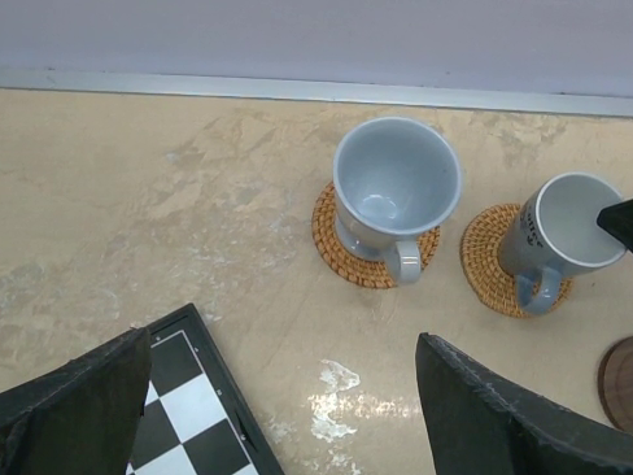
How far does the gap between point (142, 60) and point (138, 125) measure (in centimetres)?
7.2

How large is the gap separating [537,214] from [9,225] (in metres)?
0.40

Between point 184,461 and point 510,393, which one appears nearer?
point 510,393

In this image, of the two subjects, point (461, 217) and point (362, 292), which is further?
point (461, 217)

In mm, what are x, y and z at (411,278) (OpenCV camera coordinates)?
(62, 27, 330)

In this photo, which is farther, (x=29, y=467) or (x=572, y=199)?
(x=572, y=199)

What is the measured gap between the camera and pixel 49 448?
0.09 metres

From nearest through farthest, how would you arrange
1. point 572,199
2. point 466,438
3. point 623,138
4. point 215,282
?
point 466,438 → point 572,199 → point 215,282 → point 623,138

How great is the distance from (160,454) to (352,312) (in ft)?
0.58

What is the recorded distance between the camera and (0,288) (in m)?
0.39

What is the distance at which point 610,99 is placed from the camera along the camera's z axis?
51.5 centimetres

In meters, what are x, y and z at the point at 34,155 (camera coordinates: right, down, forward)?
(-0.242, -0.071, 0.431)

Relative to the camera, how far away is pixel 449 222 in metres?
0.44

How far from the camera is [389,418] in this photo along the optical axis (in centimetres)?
37.7

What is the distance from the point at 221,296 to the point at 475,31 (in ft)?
1.03

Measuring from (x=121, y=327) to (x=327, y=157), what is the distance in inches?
8.78

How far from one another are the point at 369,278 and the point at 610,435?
0.33m

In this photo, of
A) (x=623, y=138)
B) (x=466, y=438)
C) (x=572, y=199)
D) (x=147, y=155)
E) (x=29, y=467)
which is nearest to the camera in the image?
(x=29, y=467)

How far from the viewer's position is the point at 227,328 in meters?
0.39

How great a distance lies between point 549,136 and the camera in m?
0.48

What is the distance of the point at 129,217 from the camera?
0.42 metres

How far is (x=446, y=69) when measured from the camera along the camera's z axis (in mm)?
490

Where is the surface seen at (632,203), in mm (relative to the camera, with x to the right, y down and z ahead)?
(203, -22, 325)
